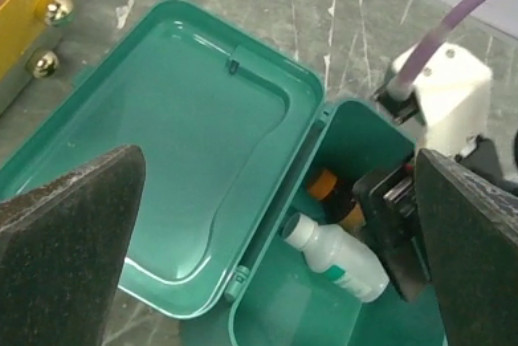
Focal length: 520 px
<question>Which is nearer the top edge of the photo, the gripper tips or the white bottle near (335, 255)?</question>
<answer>the gripper tips</answer>
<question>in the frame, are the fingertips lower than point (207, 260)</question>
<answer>nope</answer>
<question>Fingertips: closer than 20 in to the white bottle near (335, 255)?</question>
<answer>yep</answer>
